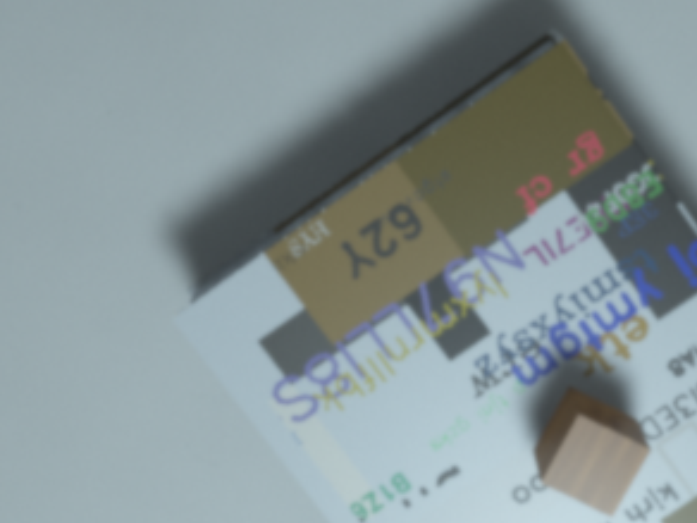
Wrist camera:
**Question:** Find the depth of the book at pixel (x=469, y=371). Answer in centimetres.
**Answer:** Around 37 centimetres.

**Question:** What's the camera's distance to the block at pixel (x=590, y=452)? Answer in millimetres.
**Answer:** Around 356 millimetres.

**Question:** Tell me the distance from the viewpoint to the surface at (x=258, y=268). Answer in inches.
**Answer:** Around 14 inches.

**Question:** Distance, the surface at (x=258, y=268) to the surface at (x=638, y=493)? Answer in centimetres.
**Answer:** Around 12 centimetres.

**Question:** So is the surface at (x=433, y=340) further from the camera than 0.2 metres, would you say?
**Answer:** Yep.

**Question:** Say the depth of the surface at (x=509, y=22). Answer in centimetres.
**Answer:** Around 38 centimetres.

